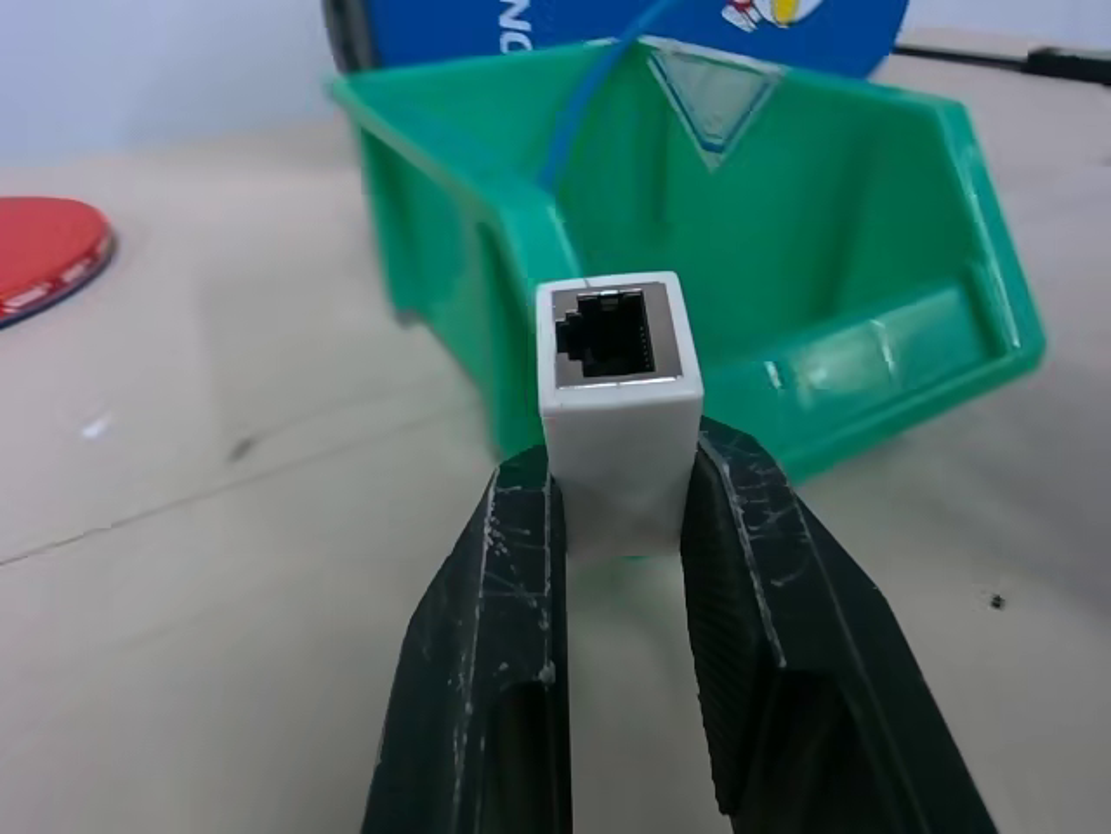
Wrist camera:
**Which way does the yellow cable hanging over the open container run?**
The cable over the container is blue rather than yellow, and it runs up from the container's rim toward the top of the photo.

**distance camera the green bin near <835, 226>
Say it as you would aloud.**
One hundred eighty-five millimetres.

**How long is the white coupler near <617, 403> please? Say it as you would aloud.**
Thirty-six millimetres.

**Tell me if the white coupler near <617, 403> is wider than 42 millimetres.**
Nope.

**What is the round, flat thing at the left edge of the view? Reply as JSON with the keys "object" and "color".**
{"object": "disc", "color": "red"}

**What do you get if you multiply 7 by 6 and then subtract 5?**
You get 37.

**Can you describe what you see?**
Two dark, scratched gripper fingers hold a small white block with a network-style socket in its end, in front of an open green plastic bin on a pale surface, with a red disc to the left and a blue object behind.

